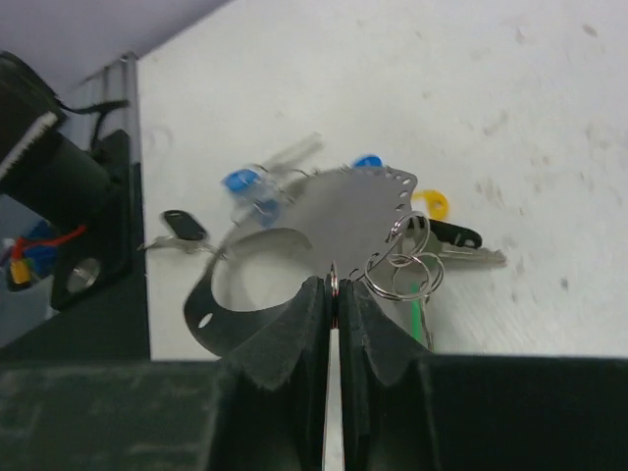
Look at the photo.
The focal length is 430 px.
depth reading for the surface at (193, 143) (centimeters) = 39
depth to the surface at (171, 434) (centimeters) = 3
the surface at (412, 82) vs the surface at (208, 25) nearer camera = surface at (412, 82)
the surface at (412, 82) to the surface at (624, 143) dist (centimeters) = 15
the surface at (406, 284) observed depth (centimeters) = 20
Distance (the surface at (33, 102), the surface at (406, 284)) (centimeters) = 28
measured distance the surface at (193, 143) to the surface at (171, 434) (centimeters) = 39
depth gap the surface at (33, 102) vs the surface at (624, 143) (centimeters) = 9
